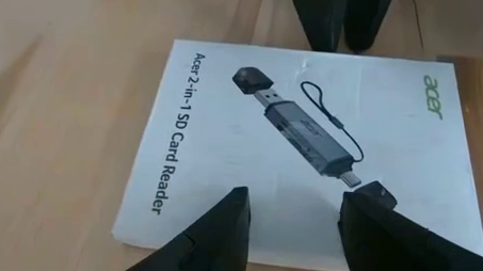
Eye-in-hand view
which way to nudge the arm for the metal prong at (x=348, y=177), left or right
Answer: Hmm, right.
